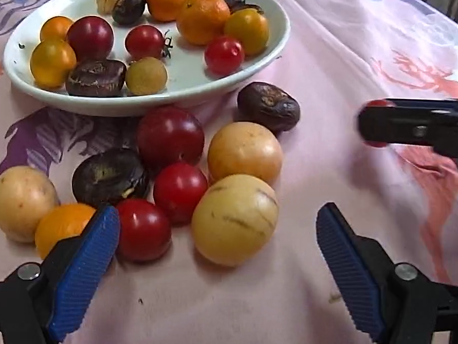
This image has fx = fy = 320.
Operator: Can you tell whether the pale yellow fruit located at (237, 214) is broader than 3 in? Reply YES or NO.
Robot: NO
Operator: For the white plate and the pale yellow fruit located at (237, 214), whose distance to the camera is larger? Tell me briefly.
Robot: The white plate, by depth.
